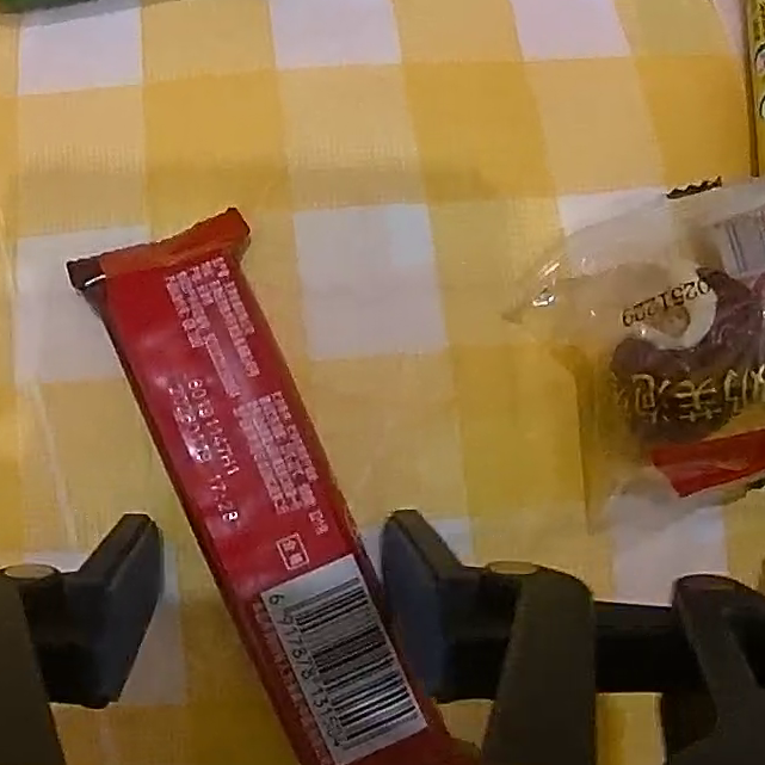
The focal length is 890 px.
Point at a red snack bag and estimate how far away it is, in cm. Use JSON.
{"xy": [214, 388], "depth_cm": 15.8}
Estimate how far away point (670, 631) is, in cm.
8.8
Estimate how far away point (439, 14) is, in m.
0.19
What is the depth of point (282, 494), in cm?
15.4
